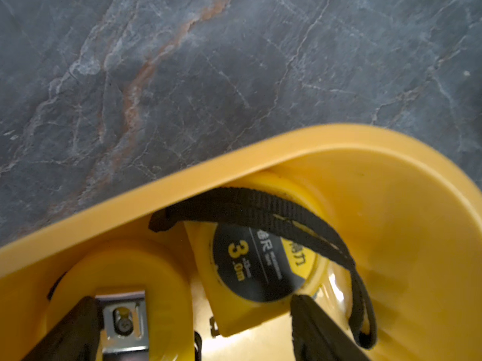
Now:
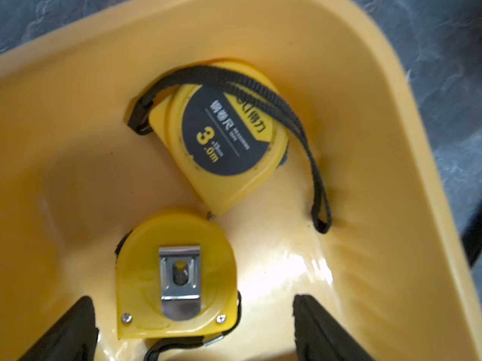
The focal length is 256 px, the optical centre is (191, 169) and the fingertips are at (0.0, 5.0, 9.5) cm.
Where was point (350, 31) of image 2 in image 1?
[444, 187]
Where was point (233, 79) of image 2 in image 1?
[283, 213]
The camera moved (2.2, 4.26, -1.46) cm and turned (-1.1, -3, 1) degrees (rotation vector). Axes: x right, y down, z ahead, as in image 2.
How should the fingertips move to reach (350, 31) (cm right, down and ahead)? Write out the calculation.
Same point in image 1: (444, 187)
Lens distortion: small
With the camera's turn undone = (444, 187) rotated by (1.1, 3, -1) degrees = (472, 178)
Parallax in y = 178 - 31 = 147 px
Pixels from centre = 178 - 169 = 9 px
Depth = (focal length · move down - pixels from centre · move ahead) / parallax = (256 · 4.26 - 9 · (-1.46)) / 147 = (1090.56 - (-13.14)) / 147 = 1103.7 / 147 = 7.5 cm
Right of the camera ≈ 4.7 cm
Down from the camera ≈ -3.8 cm
Offset = (right, down, depth) - fingertips = (4.7, -3.8, 7.5) - (0.0, 5.0, 9.5) = (4.7, -8.8, -2.0) cm
Would the fingertips close on that exact spot? no
